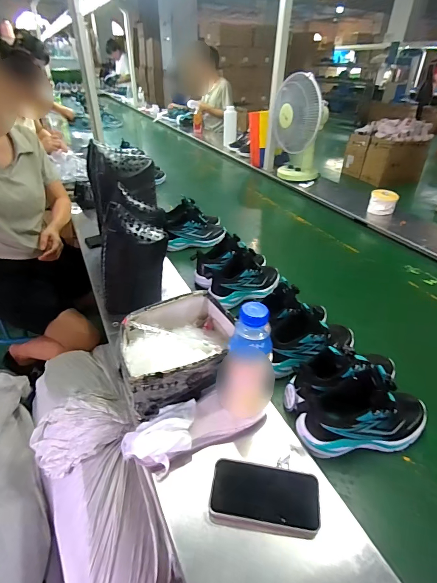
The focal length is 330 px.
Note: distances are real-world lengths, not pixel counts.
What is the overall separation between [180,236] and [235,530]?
2.719 feet

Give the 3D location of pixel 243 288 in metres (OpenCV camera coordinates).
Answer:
(0.064, -0.008, 0.861)

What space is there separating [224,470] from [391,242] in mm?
1028

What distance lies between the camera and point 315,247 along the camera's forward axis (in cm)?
114.0

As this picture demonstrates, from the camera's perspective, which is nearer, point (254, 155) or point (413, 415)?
point (413, 415)

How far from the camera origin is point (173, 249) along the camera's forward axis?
1104 mm

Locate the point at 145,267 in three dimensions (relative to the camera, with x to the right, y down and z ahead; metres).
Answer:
(-0.176, -0.059, 0.798)

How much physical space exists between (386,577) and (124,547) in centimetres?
50.6

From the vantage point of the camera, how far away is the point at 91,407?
0.85 meters

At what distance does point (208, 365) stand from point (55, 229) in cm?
77.3

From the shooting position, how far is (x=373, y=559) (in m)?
0.41

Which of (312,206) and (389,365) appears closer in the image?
(389,365)

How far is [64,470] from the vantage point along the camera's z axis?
0.78 m

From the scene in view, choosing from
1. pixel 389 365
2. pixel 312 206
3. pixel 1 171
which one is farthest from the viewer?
pixel 312 206

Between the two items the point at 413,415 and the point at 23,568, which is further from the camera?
the point at 23,568

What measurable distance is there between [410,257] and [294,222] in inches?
16.18

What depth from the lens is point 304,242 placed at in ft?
3.82

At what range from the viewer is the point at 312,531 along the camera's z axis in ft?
1.44

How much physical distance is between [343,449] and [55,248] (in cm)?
92.4

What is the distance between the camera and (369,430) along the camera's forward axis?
53.5 centimetres

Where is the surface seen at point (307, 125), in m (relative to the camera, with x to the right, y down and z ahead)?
(0.396, -0.735, 1.470)

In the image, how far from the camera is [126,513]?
70.6 centimetres

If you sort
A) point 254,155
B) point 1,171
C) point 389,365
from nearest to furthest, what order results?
point 389,365
point 1,171
point 254,155
